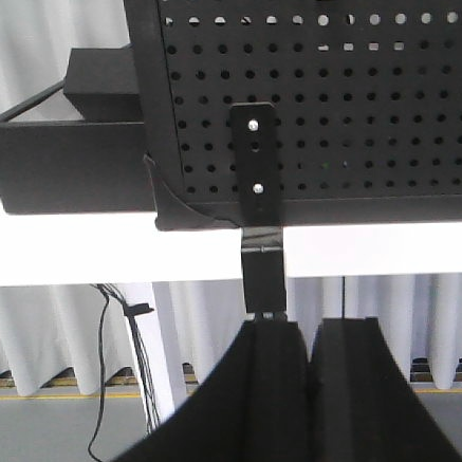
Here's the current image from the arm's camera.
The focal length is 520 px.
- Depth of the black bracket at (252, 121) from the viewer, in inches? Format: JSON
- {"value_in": 13.9}
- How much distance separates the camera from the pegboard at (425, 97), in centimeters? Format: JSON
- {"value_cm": 34.9}
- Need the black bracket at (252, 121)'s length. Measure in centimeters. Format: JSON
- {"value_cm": 15.1}
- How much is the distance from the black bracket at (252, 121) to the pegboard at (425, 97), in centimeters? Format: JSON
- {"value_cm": 11.7}
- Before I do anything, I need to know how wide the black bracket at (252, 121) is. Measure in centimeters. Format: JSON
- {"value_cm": 2.9}
